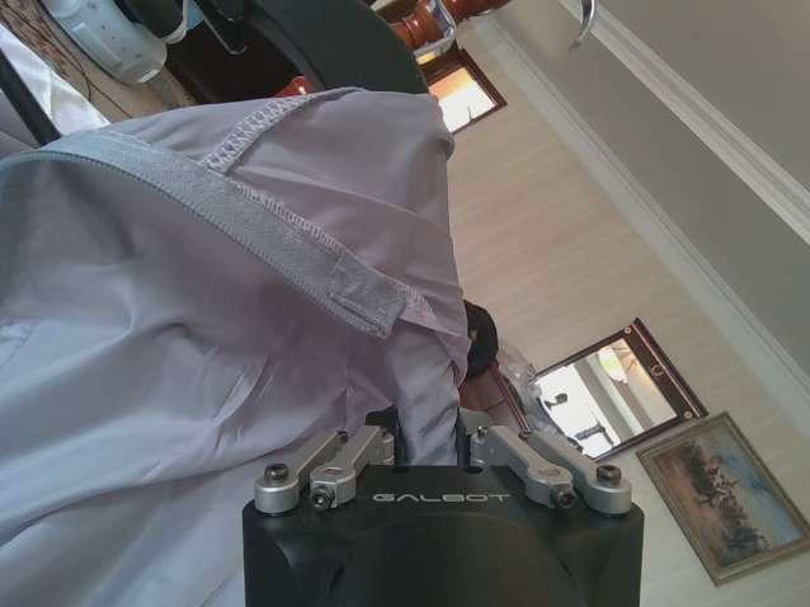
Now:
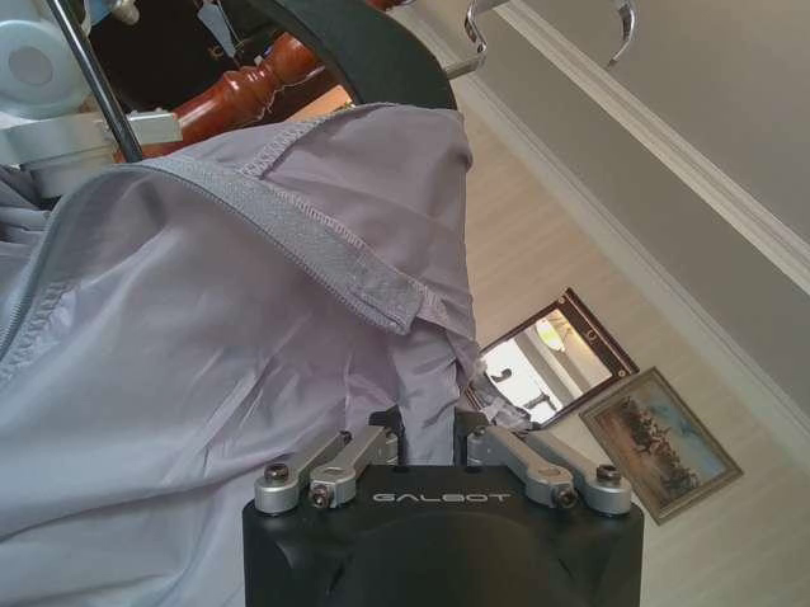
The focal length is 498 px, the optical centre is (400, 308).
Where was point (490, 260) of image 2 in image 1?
[555, 282]
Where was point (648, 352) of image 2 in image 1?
[720, 395]
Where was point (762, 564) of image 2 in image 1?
out of view
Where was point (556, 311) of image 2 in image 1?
[621, 341]
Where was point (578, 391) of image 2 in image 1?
[638, 428]
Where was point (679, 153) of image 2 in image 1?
[776, 184]
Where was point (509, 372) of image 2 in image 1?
[564, 398]
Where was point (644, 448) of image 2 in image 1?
[706, 499]
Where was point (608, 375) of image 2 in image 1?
[673, 414]
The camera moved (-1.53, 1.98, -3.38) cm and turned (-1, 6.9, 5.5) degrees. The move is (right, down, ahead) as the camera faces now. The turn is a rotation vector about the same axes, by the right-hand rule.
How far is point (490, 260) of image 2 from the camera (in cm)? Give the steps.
Same point in image 1: (555, 282)
Lens distortion: small
With the camera's turn undone = (555, 282) rotated by (1, -6.9, -5.5) degrees = (488, 263)
Parallax in y = 263 - 260 = 3 px, too small to triangulate
Estimated depth: about 398.2 cm
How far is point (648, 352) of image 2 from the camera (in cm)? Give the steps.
Same point in image 1: (720, 395)
Lens distortion: small
With the camera's turn undone = (720, 395) rotated by (1, -6.9, -5.5) degrees = (646, 354)
Parallax in x = 646 - 648 = -2 px, too small to triangulate
Estimated depth: about 346.5 cm
